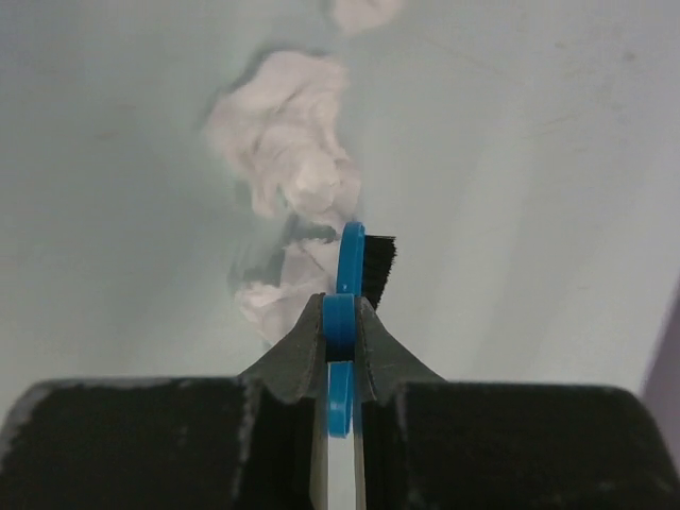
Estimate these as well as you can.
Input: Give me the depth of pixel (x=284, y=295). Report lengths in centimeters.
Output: 22.6 cm
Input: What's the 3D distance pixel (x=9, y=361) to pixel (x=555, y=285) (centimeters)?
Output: 33.8 cm
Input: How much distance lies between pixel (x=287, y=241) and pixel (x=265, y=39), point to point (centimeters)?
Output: 9.9 cm
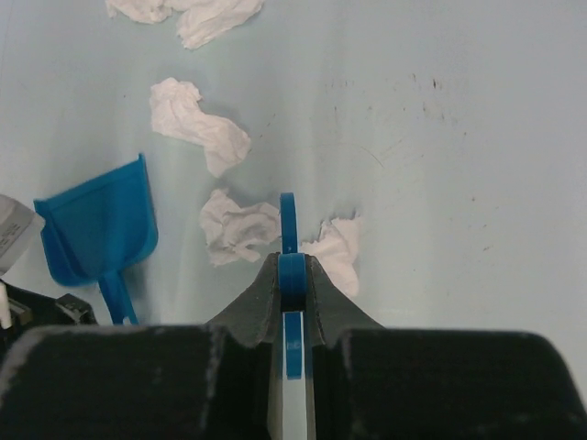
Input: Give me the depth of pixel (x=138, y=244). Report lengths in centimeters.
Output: 37.0 cm
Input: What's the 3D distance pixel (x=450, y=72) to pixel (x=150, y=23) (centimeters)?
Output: 34.2 cm
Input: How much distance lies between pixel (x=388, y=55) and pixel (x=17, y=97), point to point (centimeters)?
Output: 42.6 cm
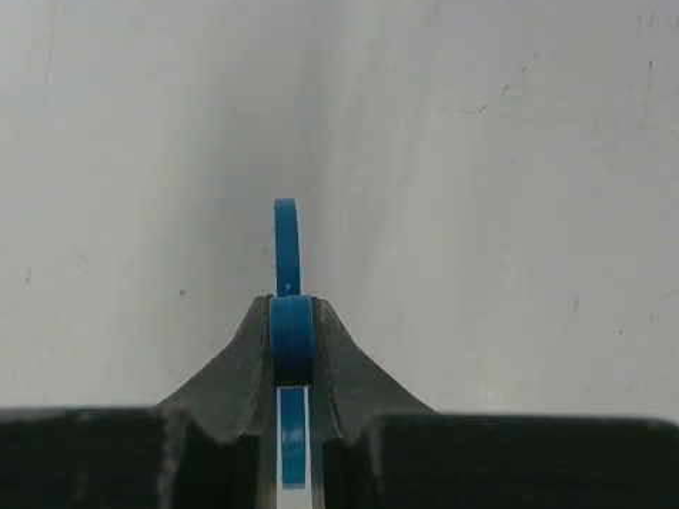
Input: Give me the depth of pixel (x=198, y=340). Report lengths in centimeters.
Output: 33.0 cm
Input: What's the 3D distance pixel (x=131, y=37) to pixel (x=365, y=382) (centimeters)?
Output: 35.1 cm
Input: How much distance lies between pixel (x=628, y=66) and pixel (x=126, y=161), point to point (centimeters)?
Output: 31.4 cm
